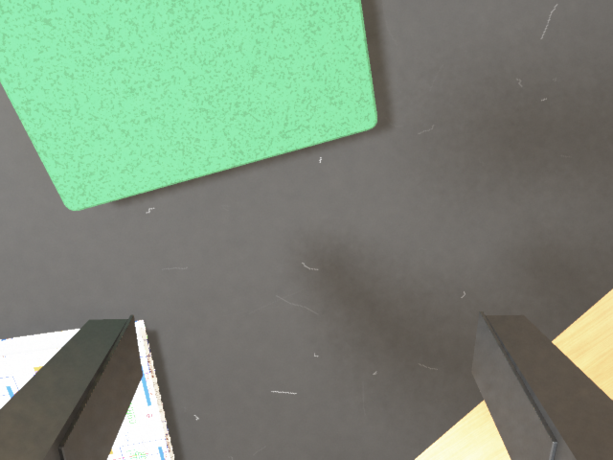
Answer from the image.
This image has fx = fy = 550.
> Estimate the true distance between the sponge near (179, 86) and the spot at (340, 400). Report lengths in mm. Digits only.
194
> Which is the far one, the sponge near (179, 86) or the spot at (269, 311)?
spot at (269, 311)
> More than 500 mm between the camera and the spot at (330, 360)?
nope
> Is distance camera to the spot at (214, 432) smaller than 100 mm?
nope
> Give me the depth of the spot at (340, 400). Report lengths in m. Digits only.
0.296
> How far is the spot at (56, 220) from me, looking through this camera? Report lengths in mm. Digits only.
212
